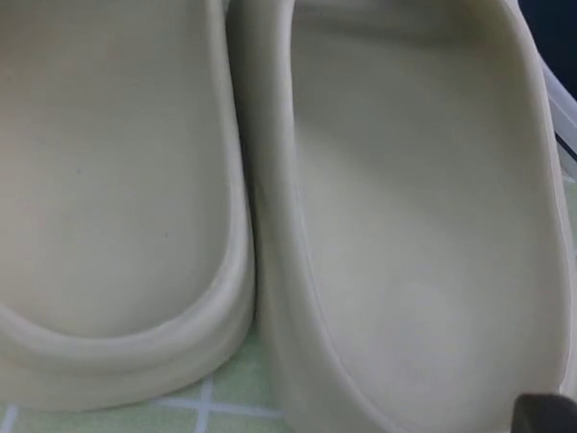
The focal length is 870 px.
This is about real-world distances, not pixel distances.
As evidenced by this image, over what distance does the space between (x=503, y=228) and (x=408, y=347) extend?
0.06 metres

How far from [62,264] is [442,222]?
0.12 metres

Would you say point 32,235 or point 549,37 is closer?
point 32,235

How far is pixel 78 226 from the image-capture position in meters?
0.25

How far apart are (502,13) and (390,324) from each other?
0.10 m

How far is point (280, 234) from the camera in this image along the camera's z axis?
0.23 m

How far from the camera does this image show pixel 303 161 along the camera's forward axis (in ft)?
0.92

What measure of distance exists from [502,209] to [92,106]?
13.4 centimetres

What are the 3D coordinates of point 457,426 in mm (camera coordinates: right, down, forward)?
(44, 55, 226)

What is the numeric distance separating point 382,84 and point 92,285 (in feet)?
0.42

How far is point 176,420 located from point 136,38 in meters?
0.13

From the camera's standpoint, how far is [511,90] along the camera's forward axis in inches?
10.93

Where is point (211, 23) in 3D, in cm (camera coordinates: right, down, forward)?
(-2.4, -5.9, 26.9)

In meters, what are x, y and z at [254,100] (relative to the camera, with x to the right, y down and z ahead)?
(-0.010, -0.035, 0.262)

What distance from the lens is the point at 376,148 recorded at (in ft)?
0.95

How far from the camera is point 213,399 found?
0.24 metres

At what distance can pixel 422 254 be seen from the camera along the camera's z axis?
26.4 centimetres

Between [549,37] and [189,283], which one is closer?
[189,283]

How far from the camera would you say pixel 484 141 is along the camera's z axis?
28.8 cm

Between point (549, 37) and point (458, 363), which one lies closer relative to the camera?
point (458, 363)

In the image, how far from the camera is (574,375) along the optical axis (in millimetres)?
232
